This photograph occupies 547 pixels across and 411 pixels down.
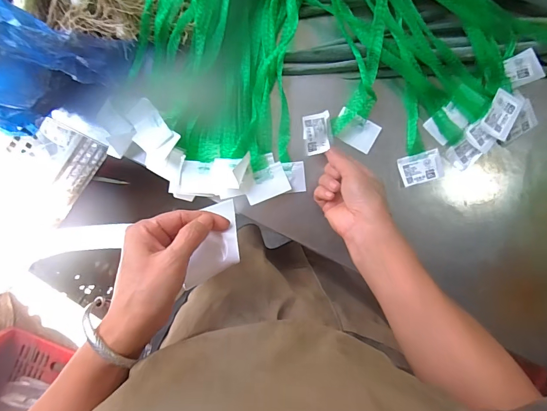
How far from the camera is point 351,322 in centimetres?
42.2

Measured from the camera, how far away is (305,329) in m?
0.306

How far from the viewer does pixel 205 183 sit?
1.502ft

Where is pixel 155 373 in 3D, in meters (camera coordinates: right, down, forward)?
(-0.081, 0.116, 0.245)

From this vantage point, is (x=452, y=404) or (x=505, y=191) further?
(x=505, y=191)

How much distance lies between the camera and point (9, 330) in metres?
1.289

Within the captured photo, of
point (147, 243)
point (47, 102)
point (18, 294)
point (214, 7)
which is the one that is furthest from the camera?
point (18, 294)

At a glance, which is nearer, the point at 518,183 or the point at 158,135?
the point at 158,135

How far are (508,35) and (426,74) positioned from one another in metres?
0.106

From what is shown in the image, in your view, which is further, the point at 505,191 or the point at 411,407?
the point at 505,191

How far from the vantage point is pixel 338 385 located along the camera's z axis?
0.212 meters

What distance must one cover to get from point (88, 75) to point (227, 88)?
0.159m

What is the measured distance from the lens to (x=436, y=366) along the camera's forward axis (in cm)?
32.4

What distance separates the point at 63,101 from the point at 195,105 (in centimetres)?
18.2

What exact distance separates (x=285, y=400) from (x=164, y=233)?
16.7 centimetres

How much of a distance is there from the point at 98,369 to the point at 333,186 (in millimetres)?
286

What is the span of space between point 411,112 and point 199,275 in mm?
353

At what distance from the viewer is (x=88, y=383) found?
0.272 metres

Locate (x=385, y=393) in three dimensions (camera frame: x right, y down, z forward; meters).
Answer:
(0.065, 0.108, 0.205)

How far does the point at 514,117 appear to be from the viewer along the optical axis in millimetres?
469

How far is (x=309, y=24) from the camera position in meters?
0.494

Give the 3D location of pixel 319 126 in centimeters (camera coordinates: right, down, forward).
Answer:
(5.8, -10.0, 45.5)

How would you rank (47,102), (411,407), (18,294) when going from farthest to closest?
1. (18,294)
2. (47,102)
3. (411,407)
